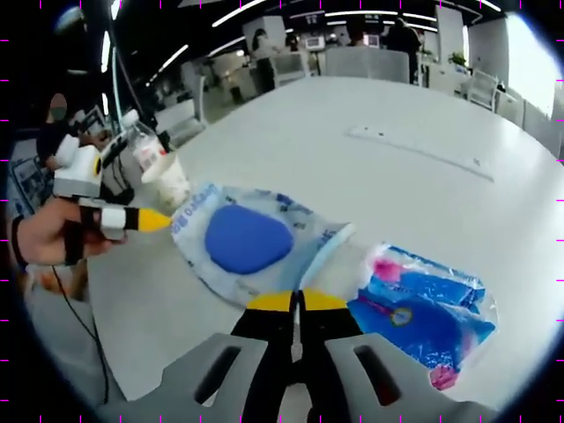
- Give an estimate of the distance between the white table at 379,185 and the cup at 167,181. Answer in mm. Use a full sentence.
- From the white table at 379,185 to the cup at 167,181 it is 272 mm.
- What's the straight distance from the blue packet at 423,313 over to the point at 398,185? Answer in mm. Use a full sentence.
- The estimated distance from the point at 398,185 to the blue packet at 423,313 is 160 mm.
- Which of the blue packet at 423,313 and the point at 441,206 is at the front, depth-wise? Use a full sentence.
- Between the point at 441,206 and the blue packet at 423,313, the nearer to the camera turns out to be the blue packet at 423,313.
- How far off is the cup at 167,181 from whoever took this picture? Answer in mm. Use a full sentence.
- In camera coordinates, the cup at 167,181 has a depth of 205 mm.
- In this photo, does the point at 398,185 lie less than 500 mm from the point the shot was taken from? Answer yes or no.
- yes
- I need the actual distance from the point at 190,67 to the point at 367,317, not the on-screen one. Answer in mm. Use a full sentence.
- Taking depth into account, the point at 190,67 and the point at 367,317 are 5207 mm apart.
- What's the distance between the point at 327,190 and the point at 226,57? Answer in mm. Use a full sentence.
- The Euclidean distance from the point at 327,190 to the point at 226,57 measures 4822 mm.
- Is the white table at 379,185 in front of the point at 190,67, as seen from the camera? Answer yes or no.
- yes
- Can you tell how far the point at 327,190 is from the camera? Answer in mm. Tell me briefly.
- The depth of the point at 327,190 is 228 mm.
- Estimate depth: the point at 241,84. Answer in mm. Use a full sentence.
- From where the picture was taken, the point at 241,84 is about 3462 mm away.
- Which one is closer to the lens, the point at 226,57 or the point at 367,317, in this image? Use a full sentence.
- Of the point at 226,57 and the point at 367,317, the lower depth value goes to the point at 367,317.
